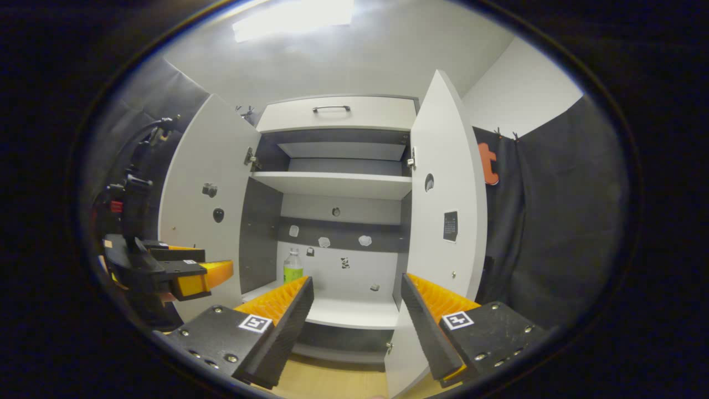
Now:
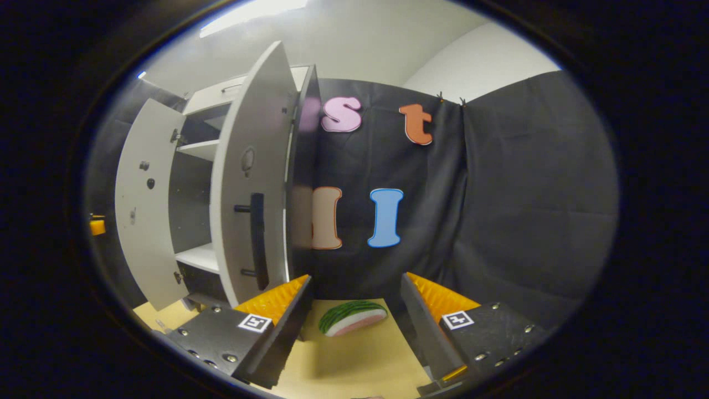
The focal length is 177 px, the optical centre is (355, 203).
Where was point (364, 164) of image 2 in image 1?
hidden
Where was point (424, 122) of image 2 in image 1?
[491, 161]
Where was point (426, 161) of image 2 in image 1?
[495, 200]
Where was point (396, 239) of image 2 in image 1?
hidden
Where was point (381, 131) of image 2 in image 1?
hidden
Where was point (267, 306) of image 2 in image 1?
on the gripper
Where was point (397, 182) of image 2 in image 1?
hidden
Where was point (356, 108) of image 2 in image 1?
hidden
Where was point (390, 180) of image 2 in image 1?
hidden
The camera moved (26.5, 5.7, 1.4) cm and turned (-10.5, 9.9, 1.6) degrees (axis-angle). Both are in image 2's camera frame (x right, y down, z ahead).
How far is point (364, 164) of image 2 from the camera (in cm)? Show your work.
Match in image 1: hidden, so can't triangulate
Depth ≈ 80.4 cm
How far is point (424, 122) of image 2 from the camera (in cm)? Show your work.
Match in image 1: (491, 161)
Lens distortion: too large to triangulate
Depth ≈ 84.3 cm
